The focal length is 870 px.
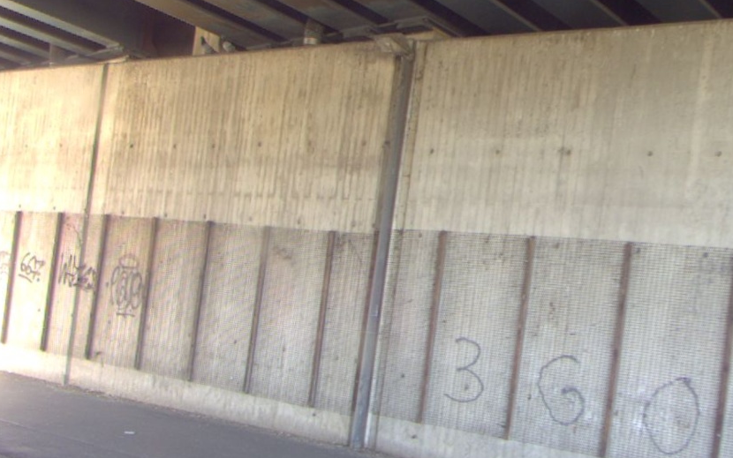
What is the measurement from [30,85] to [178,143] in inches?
144

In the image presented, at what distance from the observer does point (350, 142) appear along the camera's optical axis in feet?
34.5

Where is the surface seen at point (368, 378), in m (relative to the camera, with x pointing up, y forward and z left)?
(-1.60, 9.68, -0.03)

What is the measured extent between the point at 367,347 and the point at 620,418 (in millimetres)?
3035

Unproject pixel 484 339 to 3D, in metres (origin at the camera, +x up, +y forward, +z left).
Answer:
(-1.10, 8.96, -1.24)

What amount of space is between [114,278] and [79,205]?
4.72ft

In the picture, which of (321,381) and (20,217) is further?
(20,217)

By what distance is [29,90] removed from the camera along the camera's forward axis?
14.7 m

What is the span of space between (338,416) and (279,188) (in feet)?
9.42

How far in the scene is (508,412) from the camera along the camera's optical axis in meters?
8.64

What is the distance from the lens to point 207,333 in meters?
11.5

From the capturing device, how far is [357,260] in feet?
33.3

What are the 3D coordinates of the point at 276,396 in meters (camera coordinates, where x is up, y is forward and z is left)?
(-1.95, 10.57, 1.08)

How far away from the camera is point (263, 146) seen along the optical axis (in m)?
11.4

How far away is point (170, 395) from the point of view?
11705 mm

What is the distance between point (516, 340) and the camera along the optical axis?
8737 mm

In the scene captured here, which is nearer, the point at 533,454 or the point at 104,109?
the point at 533,454

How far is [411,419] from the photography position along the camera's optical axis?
30.7ft

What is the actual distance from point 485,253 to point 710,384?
8.85 feet

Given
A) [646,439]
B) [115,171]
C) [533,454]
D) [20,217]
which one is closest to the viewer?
[646,439]

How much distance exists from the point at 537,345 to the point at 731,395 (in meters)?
1.99

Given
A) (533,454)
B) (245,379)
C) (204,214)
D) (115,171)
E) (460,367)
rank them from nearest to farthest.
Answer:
(533,454) < (460,367) < (245,379) < (204,214) < (115,171)

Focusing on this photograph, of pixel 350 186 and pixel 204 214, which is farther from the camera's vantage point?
pixel 204 214
